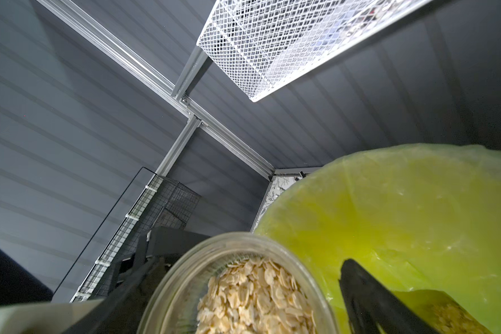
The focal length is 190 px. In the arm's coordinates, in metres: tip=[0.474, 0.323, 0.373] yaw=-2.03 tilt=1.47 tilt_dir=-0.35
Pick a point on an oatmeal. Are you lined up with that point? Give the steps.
Oatmeal: at (255, 295)
Spot straight below the gripper: (255, 270)
Error right in the picture ~ -0.008 m
Error up in the picture ~ -0.006 m
Picture right, in the arm's axes = (cos(yaw), sin(yaw)) = (cos(-2.03), sin(-2.03)) = (-0.443, -0.896)
Picture up, in the arm's axes = (-sin(yaw), cos(yaw)) = (0.896, -0.443)
Move = error right * picture right + error up * picture up = -0.008 * (-0.443, -0.896) + (-0.006) * (0.896, -0.443) = (-0.002, 0.010) m
Target = tip + move = (0.474, 0.323) + (-0.002, 0.010) = (0.472, 0.333) m
Distance to move = sqrt((-0.002)**2 + 0.010**2) = 0.010 m
Lined up (within 0.02 m)? 0.010 < 0.02, so yes
